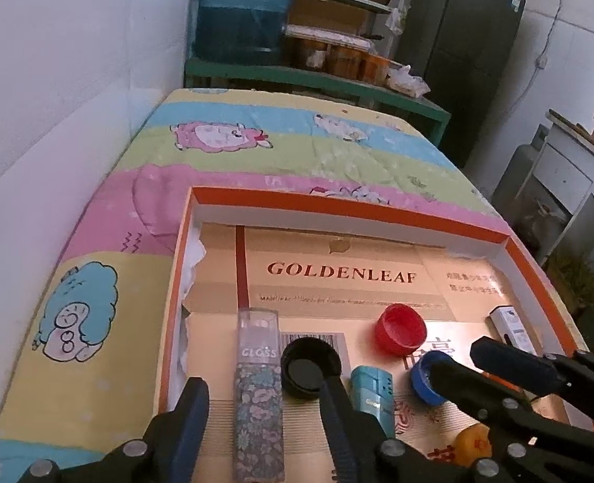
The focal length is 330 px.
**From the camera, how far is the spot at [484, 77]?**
1683mm

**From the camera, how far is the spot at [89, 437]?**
104mm

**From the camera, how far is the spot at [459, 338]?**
196mm

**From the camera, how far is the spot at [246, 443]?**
105mm

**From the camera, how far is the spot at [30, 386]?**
111mm

